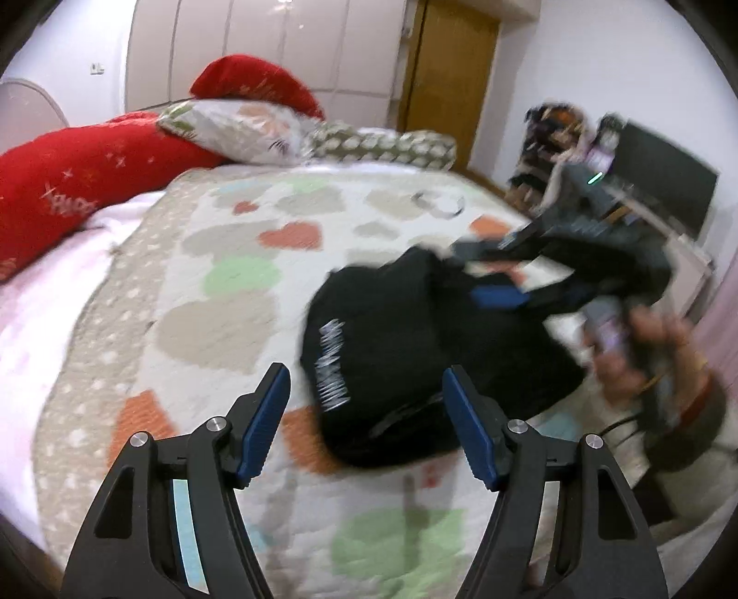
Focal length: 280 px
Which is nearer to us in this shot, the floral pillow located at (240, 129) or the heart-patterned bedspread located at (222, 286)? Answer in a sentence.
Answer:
Of the heart-patterned bedspread located at (222, 286) and the floral pillow located at (240, 129), the one nearer the lens is the heart-patterned bedspread.
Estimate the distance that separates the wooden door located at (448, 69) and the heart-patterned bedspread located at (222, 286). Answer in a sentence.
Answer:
The Euclidean distance from the wooden door located at (448, 69) to the heart-patterned bedspread located at (222, 286) measures 125.9 in.
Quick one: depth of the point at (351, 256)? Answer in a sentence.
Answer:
The point at (351, 256) appears at a camera distance of 14.1 in.
